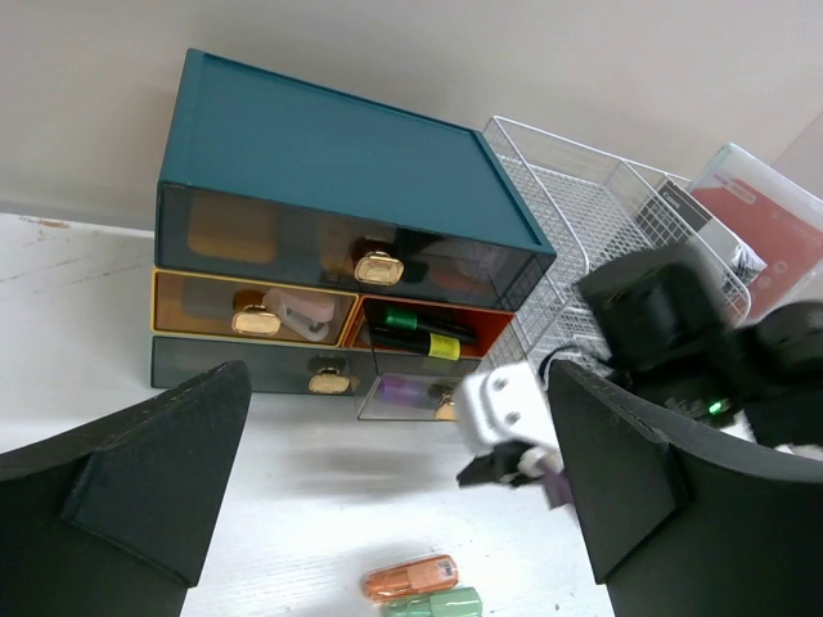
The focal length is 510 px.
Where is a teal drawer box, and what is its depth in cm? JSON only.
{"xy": [298, 183], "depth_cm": 38.2}
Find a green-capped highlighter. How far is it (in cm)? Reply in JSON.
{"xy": [455, 598], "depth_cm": 43.0}
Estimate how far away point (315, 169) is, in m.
0.407
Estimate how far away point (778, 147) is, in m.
0.823
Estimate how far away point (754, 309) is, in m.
0.663
